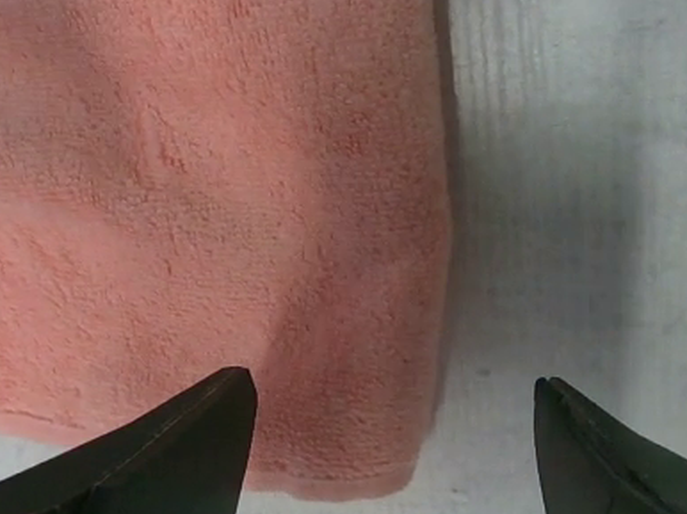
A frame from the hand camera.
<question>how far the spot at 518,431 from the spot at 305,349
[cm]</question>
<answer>approximately 5.7 centimetres</answer>
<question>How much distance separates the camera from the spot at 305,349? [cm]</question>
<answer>approximately 16.5 centimetres</answer>
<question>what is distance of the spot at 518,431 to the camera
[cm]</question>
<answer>approximately 17.0 centimetres</answer>
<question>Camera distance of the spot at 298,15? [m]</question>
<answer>approximately 0.146 metres</answer>
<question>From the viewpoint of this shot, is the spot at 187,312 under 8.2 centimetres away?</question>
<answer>no</answer>
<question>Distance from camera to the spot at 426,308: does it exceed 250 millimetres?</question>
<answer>no</answer>
